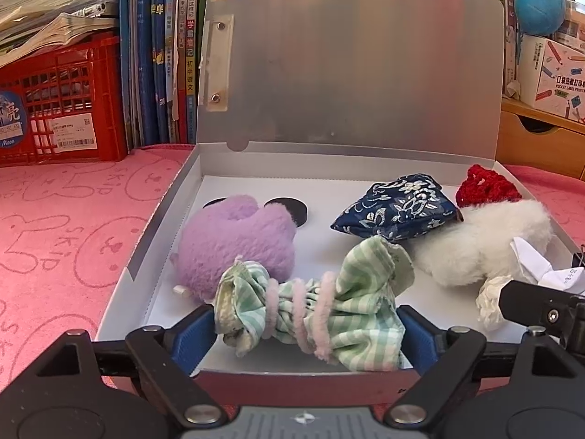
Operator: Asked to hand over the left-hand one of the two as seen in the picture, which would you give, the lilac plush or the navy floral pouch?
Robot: the lilac plush
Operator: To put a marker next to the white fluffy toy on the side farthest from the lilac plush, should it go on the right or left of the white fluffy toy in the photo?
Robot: right
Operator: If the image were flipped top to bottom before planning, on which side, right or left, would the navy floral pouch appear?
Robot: right
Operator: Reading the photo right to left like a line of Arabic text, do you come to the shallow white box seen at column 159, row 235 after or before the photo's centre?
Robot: after
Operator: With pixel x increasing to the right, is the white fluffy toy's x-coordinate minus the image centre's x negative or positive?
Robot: positive
